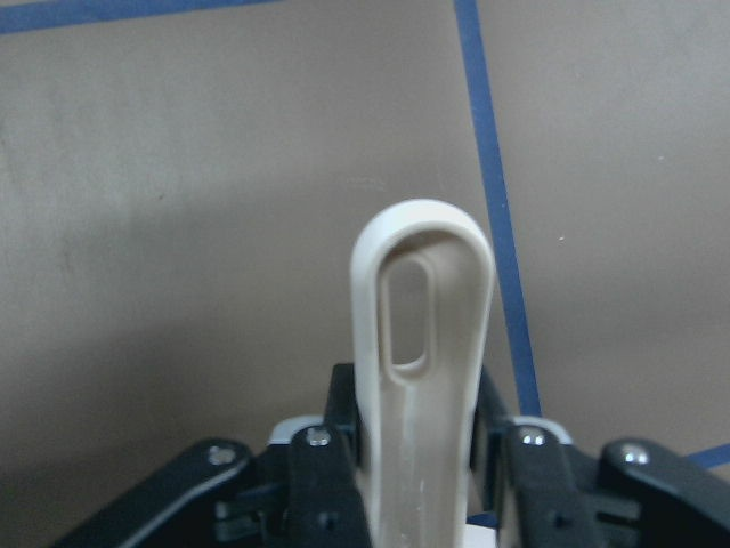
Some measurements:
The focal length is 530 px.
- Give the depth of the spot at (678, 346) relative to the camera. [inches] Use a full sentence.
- The depth at the spot at (678, 346) is 9.5 in.
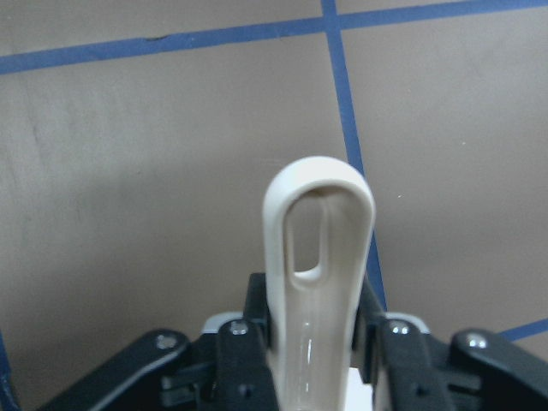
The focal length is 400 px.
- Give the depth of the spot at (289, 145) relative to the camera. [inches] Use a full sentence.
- The depth at the spot at (289, 145) is 9.9 in.
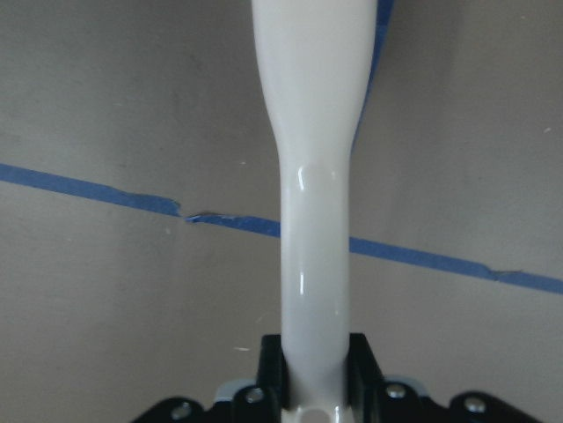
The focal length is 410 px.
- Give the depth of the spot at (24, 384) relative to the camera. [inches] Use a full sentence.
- The depth at the spot at (24, 384) is 11.0 in.
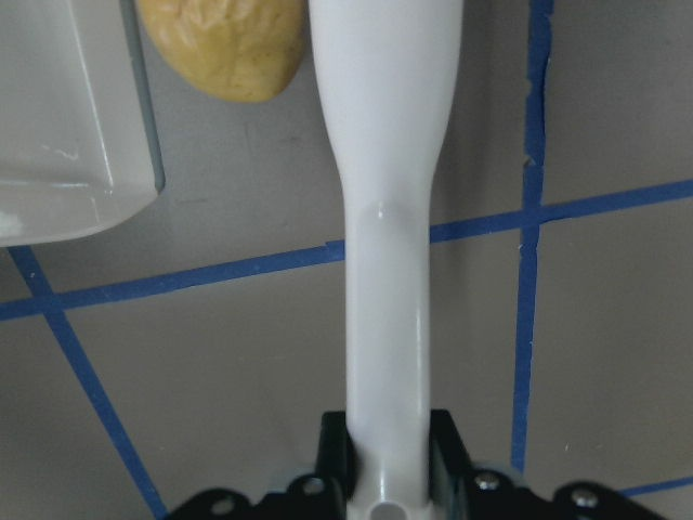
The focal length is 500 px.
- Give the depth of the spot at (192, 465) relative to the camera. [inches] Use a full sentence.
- The depth at the spot at (192, 465) is 12.1 in.
